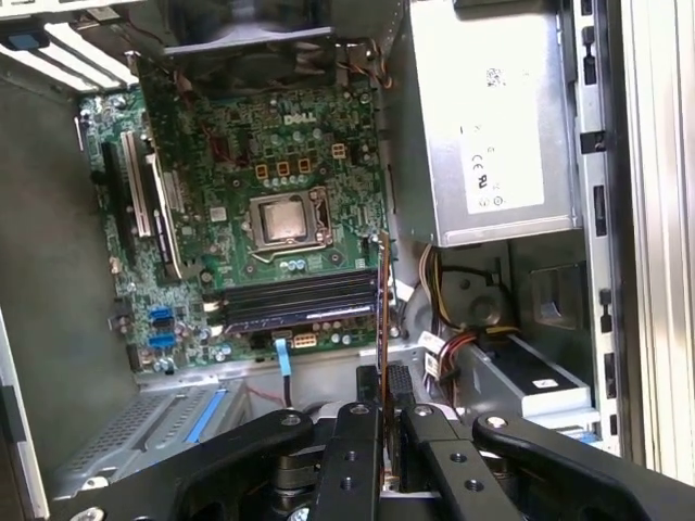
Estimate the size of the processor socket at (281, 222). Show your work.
Actual size: about 6.8 cm
Opposite edges: (250, 227), (328, 215)
Size in pixels = sqrt((328 - 250)^2 + (227 - 215)^2) = 79 px
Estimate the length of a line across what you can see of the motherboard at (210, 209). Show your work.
Actual size: about 24.4 cm
Opposite edges: (103, 223), (382, 187)
Size in pixels = sqrt((382 - 103)^2 + (223 - 187)^2) = 281 px
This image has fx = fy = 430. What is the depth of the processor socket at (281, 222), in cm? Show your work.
Distance from the camera = focal length * actual size / size in pixels = 430 * 6.8 / 79 = 37.0 cm
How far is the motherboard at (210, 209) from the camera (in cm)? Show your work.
Distance from the camera = focal length * actual size / size in pixels = 430 * 24.4 / 281 = 37.3 cm
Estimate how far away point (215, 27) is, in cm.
22.1
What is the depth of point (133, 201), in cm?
35.5
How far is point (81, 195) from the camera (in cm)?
35.0
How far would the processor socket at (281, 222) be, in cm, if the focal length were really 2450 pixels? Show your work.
Distance from the camera = focal length * actual size / size in pixels = 2450 * 6.8 / 79 = 210.9 cm
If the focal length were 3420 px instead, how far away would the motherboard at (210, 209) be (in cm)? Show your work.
Distance from the camera = focal length * actual size / size in pixels = 3420 * 24.4 / 281 = 297.0 cm
